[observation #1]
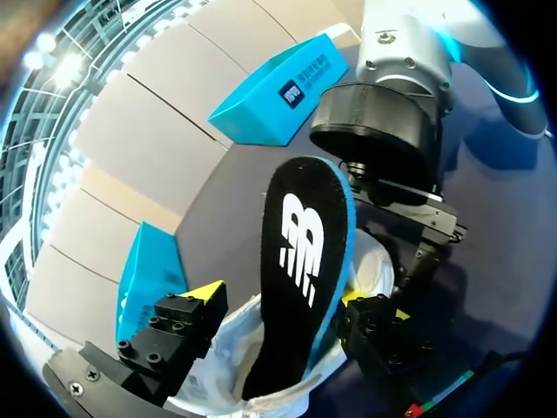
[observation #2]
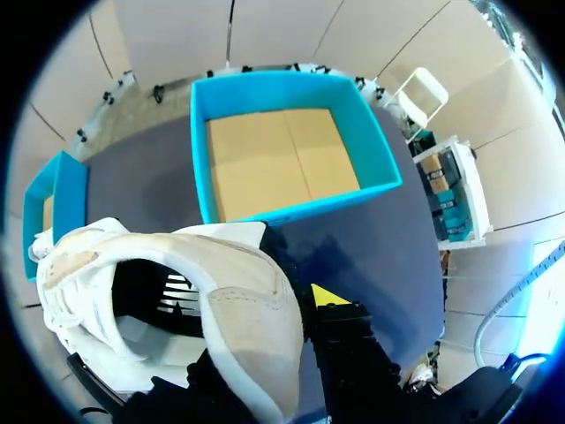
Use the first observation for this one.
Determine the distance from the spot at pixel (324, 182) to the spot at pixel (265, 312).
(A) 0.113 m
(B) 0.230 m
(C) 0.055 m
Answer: A
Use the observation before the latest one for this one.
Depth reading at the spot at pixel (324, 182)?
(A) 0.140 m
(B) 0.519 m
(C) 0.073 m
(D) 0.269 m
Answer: C
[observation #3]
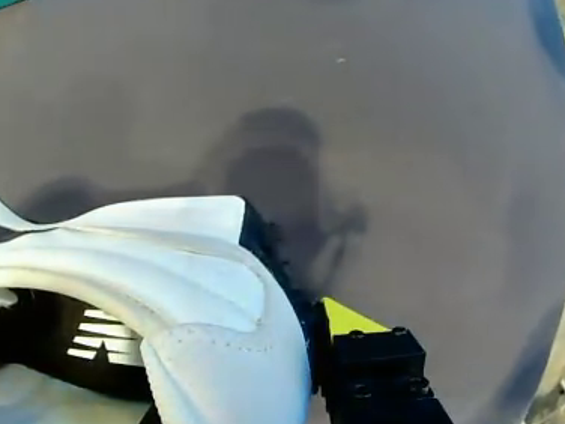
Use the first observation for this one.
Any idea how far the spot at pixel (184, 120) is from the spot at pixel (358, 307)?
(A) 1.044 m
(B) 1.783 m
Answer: B
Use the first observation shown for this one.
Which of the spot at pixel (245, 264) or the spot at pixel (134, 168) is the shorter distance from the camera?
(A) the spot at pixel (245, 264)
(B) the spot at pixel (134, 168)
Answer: A
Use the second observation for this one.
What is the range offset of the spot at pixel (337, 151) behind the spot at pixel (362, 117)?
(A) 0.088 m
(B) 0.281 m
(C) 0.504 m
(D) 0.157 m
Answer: A
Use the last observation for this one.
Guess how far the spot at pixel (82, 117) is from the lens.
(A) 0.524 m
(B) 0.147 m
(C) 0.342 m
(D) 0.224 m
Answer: D
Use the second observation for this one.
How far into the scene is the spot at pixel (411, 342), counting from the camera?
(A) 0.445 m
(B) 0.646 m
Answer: A
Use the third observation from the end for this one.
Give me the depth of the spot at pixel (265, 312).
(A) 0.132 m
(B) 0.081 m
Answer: A
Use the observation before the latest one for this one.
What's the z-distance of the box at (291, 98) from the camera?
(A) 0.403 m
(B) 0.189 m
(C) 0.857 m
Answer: A
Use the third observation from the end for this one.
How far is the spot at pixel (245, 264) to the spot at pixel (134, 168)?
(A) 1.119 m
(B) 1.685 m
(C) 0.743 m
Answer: B
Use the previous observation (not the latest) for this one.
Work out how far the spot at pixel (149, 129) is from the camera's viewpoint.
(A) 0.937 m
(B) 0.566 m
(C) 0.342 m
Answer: C
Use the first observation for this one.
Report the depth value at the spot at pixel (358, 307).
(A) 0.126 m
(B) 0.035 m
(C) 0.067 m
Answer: C
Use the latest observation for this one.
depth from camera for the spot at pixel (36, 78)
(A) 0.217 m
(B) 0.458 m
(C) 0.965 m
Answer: A
